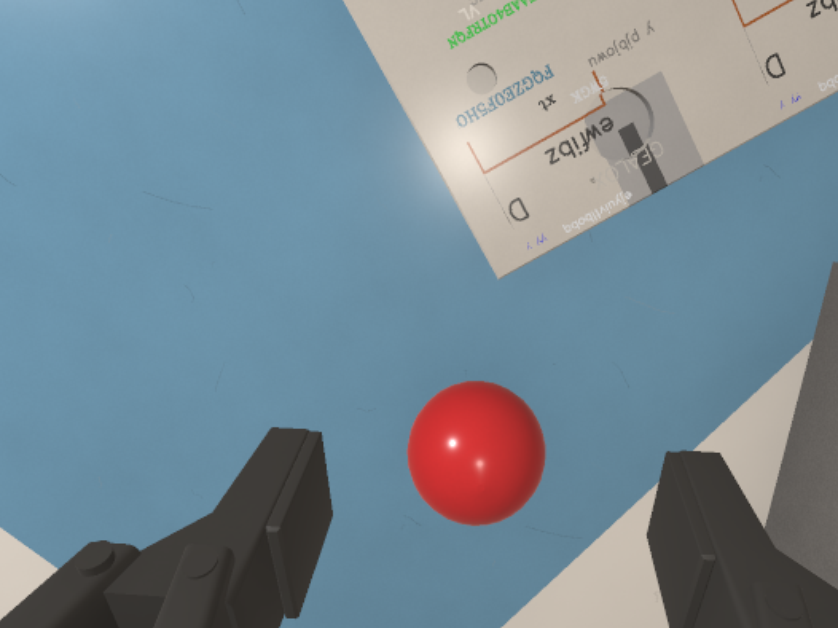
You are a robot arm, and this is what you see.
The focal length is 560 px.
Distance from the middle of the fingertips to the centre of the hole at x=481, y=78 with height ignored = 3 in
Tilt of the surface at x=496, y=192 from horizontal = 0 deg
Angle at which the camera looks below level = 76 deg
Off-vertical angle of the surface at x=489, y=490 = 82 deg
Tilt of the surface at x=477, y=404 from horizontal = 66 deg
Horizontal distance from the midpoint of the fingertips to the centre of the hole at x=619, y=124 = 3 in
